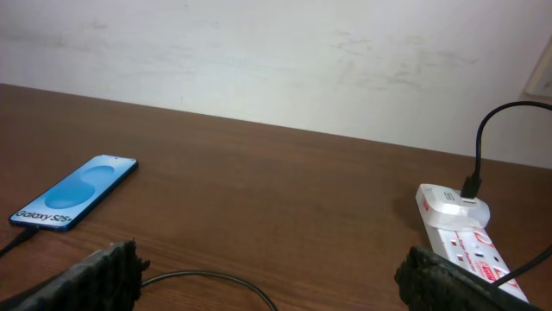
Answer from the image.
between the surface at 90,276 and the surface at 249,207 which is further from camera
surface at 249,207
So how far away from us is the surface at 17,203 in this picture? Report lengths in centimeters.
35.5
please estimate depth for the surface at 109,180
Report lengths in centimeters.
39.9
